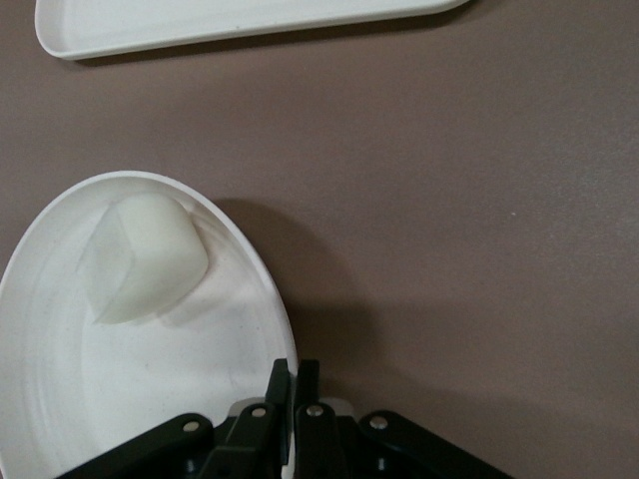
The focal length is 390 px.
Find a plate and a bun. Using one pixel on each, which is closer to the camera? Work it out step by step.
Plate: pixel (151, 399), depth: about 21.9 cm
Bun: pixel (145, 258), depth: about 18.4 cm
Depths: 18.4 < 21.9
Answer: bun
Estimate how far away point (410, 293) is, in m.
0.177
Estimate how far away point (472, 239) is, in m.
0.169
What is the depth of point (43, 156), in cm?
27.7
